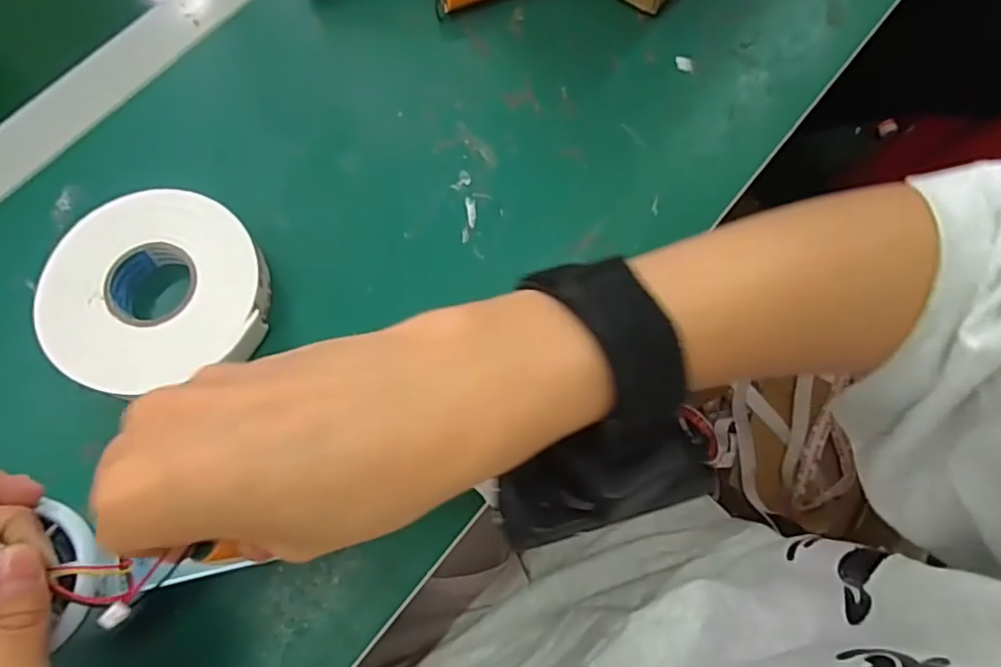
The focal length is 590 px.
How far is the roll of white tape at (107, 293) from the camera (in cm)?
28.9
